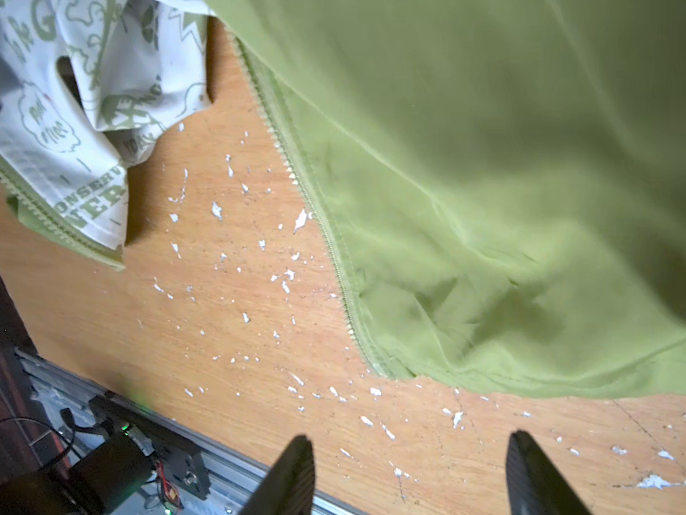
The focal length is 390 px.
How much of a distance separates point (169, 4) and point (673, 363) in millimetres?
263

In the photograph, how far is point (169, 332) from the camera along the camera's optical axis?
1.260 ft

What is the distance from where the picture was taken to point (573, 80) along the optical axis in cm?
10.9

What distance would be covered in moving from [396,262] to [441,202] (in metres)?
0.063

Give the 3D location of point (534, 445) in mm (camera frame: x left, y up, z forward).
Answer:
(-40, -36, 76)

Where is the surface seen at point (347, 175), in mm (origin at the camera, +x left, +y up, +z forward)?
(-4, 39, 193)

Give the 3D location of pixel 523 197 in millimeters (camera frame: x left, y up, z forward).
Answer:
(-64, 20, 125)

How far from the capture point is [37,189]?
0.249 metres

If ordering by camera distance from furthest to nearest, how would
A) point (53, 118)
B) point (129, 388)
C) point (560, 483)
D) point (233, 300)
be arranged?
point (129, 388), point (233, 300), point (53, 118), point (560, 483)

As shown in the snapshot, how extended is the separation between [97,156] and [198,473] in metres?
0.337

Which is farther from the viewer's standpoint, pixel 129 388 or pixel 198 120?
pixel 129 388

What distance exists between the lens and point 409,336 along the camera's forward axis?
0.203m

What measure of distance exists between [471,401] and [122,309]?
1.158ft

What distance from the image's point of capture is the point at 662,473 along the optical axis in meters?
0.163

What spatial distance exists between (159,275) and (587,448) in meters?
0.330

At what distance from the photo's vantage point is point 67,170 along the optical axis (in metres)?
0.251

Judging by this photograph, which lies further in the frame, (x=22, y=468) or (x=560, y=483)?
(x=22, y=468)

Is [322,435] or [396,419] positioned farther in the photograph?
[322,435]

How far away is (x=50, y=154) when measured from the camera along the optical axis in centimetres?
24.5

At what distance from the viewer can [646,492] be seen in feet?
0.563

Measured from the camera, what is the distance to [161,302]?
370 mm

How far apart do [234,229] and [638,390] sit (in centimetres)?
24.0

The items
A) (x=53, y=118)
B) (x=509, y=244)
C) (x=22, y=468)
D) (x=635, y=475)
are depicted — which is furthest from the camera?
(x=22, y=468)
